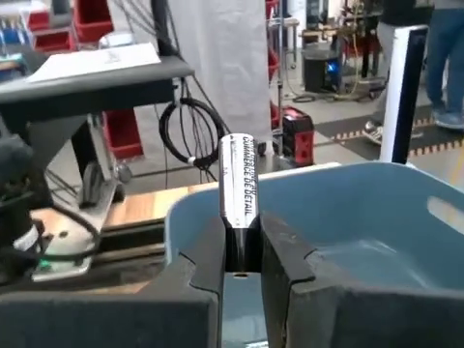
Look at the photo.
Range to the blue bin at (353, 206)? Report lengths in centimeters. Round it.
28 centimeters, roughly.
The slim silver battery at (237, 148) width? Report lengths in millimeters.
13 millimeters or so.
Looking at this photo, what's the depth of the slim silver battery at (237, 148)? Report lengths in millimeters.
The camera is 114 millimeters from the slim silver battery at (237, 148).
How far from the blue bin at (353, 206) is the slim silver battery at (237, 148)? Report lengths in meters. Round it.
Somewhere around 0.21 meters.
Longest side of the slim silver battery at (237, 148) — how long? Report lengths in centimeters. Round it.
5 centimeters end to end.
